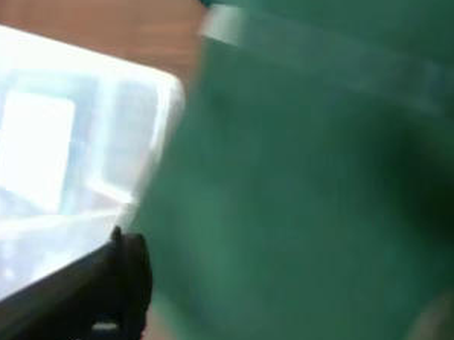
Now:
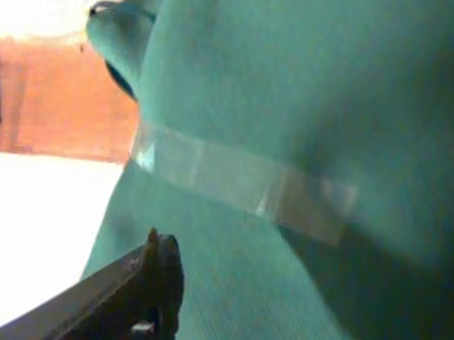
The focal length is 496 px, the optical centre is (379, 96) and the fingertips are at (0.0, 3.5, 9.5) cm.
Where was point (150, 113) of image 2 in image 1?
[249, 3]
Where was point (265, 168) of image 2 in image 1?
[371, 55]
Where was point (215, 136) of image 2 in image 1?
[320, 26]
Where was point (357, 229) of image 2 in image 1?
[452, 107]
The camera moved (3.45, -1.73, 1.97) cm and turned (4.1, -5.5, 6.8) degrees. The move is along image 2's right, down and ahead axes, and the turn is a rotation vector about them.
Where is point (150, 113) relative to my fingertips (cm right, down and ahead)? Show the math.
Same point in image 1: (249, 3)
Lens distortion: small
With the camera's turn undone = (249, 3) rotated by (-4.1, 5.5, -6.8) degrees = (292, 54)
Shift in x = 292 - 150 = 142 px
Pixels from centre = 292 - 379 = -87 px
Depth = (focal length * move right - pixels from centre * move ahead) / shift = (496 * 3.45 - (-87) * 1.97) / 142 = (1711.2 - (-171.39)) / 142 = 1882.59 / 142 = 13.3 cm
Right of the camera = (x - centre x) * depth / focal length = (150 - 379) * 13.3 / 496 = -6.1 cm
Down from the camera = (y - centre y) * depth / focal length = (113 - 96) * 13.3 / 496 = 0.5 cm
From the fingertips = (right, down, depth) - fingertips = (-6.1, 0.5, 13.3) - (0.0, 3.5, 9.5) = (-6.1, -3.0, 3.8) cm
If I closed now, would that point be between the fingertips? no
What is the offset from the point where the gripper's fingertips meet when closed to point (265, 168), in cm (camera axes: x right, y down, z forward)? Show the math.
Same point in image 1: (371, 55)
Lens distortion: small
With the camera's turn undone = (371, 55) rotated by (-4.1, 5.5, -6.8) degrees = (416, 89)
Shift in x = 416 - 265 = 151 px
Pixels from centre = 416 - 379 = 37 px
Depth = (focal length * move right - pixels from centre * move ahead) / shift = (496 * 3.45 - 37 * 1.97) / 151 = (1711.2 - 72.89) / 151 = 1638.31 / 151 = 10.8 cm
Right of the camera = (x - centre x) * depth / focal length = (265 - 379) * 10.8 / 496 = -2.5 cm
Down from the camera = (y - centre y) * depth / focal length = (168 - 96) * 10.8 / 496 = 1.6 cm
From the fingertips = (right, down, depth) - fingertips = (-2.5, 1.6, 10.8) - (0.0, 3.5, 9.5) = (-2.5, -1.9, 1.3) cm
If I closed now, would that point be between the fingertips? no
